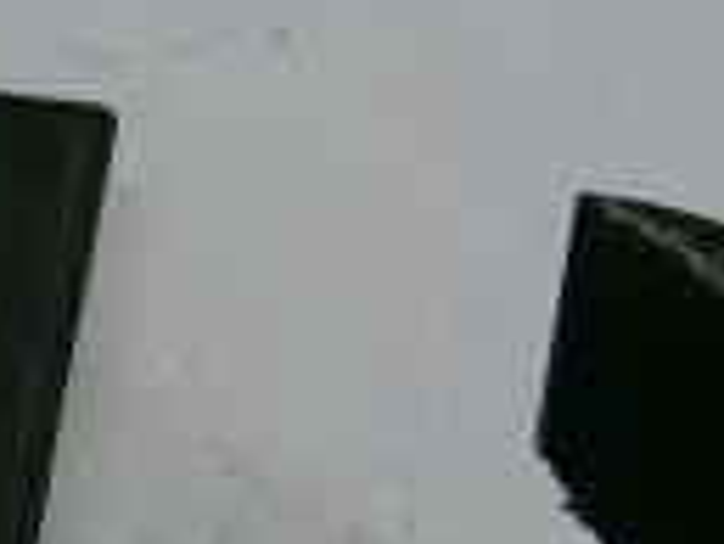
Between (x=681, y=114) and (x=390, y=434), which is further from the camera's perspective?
(x=681, y=114)

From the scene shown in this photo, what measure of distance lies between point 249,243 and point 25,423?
0.226 feet

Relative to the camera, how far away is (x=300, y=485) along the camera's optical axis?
0.188m

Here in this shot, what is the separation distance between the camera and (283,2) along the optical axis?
0.264 m

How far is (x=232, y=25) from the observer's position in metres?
0.254

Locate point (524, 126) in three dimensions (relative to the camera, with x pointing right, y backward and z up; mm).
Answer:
(30, -260, 28)

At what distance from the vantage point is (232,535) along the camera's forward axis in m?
0.178

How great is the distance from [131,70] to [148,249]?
4.6 cm

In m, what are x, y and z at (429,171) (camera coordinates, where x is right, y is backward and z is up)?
(0.011, -0.242, 0.019)

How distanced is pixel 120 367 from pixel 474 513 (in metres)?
0.058

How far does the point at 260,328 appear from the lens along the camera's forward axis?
20.5cm

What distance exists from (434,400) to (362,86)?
2.96 inches

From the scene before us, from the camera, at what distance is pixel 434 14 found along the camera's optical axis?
0.905 ft

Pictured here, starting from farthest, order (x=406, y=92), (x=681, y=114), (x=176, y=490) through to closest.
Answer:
(x=681, y=114), (x=406, y=92), (x=176, y=490)

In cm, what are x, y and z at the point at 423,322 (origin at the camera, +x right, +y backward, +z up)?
(0.9, -21.7, -0.9)

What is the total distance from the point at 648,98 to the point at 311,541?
0.138 m

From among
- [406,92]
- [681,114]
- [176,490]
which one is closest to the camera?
[176,490]

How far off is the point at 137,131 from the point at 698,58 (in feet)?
0.428

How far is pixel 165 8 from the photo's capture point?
251mm

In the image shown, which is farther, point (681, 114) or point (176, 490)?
point (681, 114)

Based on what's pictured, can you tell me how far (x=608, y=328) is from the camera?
0.115 meters

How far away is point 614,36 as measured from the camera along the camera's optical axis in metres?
0.289
